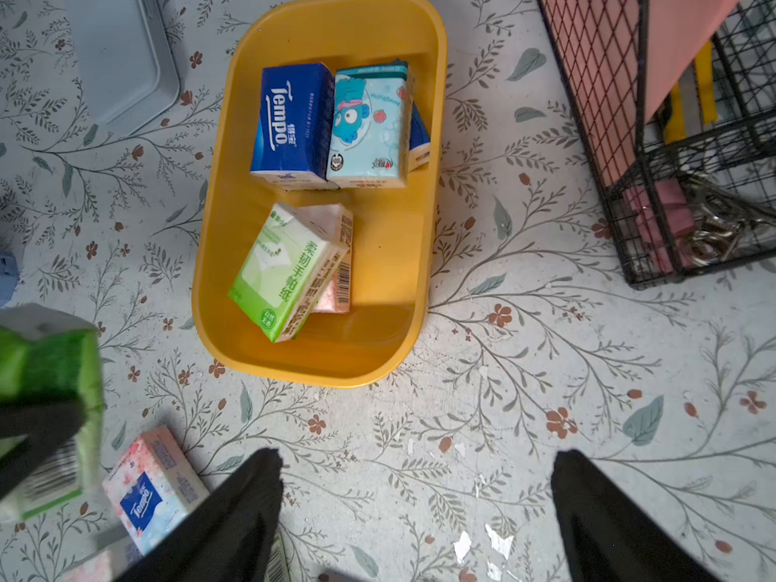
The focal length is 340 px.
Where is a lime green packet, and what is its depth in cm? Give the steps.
Location: (292, 261)
Endpoints: (253, 321), (314, 223)
Apparent span = √((314 - 253)² + (321 - 223)²) = 115 px
Actual span ≈ 7.4 cm
Distance = focal length × actual span / apparent span = 340 × 7.4 / 115 = 21.9 cm
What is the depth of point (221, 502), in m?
0.07
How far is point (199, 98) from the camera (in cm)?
34.8
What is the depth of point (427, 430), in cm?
25.0
